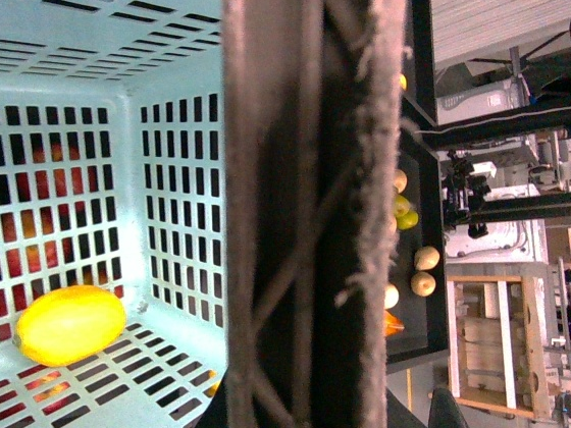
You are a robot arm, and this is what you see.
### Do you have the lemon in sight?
yes

